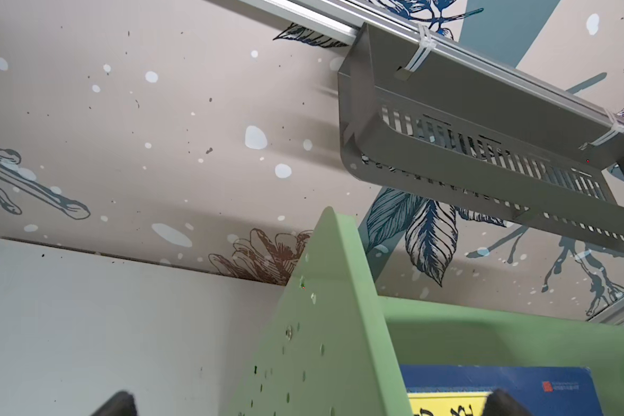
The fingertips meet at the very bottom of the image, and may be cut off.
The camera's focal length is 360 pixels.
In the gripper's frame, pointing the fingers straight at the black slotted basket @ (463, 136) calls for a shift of 181 millimetres to the right and 31 millimetres down.
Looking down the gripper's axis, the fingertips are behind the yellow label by 69 millimetres.
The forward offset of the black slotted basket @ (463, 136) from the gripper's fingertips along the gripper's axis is 329 millimetres.
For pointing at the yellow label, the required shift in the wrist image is down.
